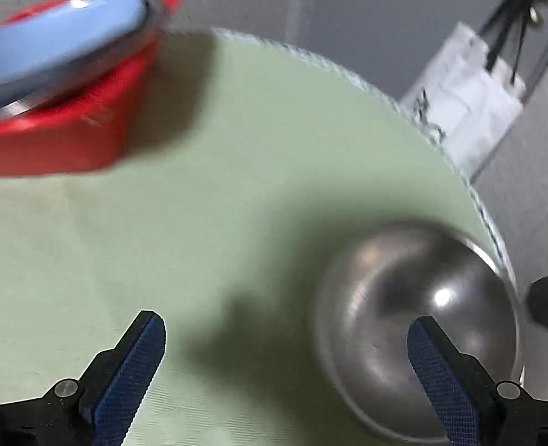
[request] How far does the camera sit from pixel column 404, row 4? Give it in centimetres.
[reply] Around 73.9 centimetres
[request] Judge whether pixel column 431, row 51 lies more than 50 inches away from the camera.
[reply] No
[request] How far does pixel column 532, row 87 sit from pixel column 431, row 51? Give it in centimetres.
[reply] Around 29.5 centimetres
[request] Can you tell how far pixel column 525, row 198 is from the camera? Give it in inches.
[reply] Around 30.6 inches
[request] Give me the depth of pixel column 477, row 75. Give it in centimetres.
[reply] Around 69.5 centimetres
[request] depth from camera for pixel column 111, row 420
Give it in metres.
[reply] Around 0.068 metres
